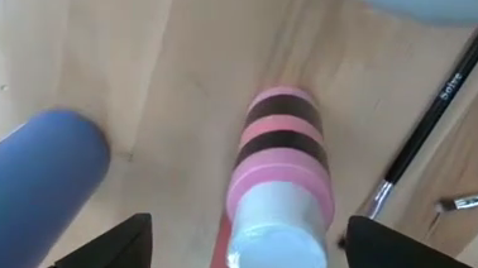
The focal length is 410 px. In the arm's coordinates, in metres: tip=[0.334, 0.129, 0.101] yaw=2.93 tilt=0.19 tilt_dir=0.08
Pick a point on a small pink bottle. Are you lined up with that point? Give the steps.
Small pink bottle: at (277, 192)
Where the gripper would land: (251, 241)
Gap right in the image ≈ 0.006 m
Gap up in the image ≈ 0.011 m
Image right, in the arm's axes = (cos(yaw), sin(yaw)) = (cos(2.93), sin(2.93)) = (-0.978, 0.210)
Image up, in the arm's axes = (-sin(yaw), cos(yaw)) = (-0.210, -0.978)
Move = gap right · image right + gap up · image up = 0.006 · (-0.978, 0.210) + 0.011 · (-0.210, -0.978) = (-0.008, -0.009) m
New position = tip + move = (0.334, 0.129) + (-0.008, -0.009) = (0.326, 0.120) m
Length of the move = √((-0.008)² + (-0.009)²) = 0.012 m
Lined up (within 0.02 m)? 0.012 < 0.02, so yes
